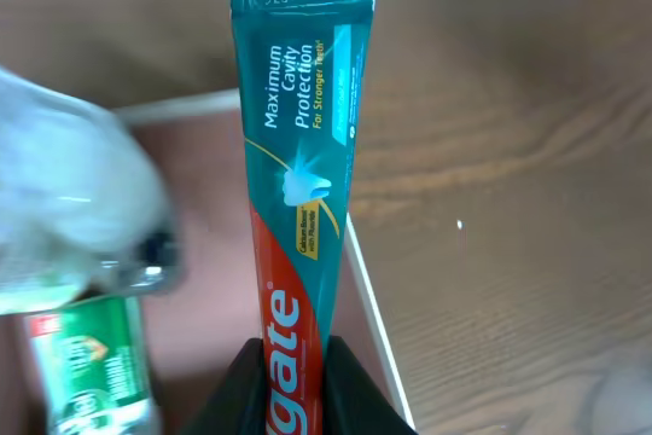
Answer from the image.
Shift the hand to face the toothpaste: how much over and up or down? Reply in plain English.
0.3 cm to the right and 7.1 cm up.
